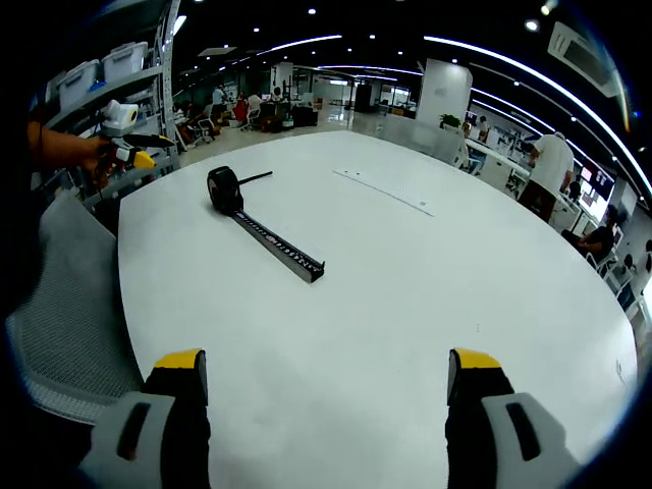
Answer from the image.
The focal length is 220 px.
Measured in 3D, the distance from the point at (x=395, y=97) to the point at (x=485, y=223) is six hundred ten centimetres.
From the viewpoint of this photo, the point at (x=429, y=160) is eighty-five centimetres away.
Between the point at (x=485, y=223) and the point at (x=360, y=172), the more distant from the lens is the point at (x=360, y=172).
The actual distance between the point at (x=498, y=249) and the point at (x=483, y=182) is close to fifty-nine centimetres.
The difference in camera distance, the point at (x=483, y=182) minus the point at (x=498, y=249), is thirty-eight centimetres.
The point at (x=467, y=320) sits twenty-five centimetres from the camera.
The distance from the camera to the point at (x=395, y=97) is four hundred sixty-two centimetres.
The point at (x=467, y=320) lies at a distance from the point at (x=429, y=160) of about eighty-four centimetres.
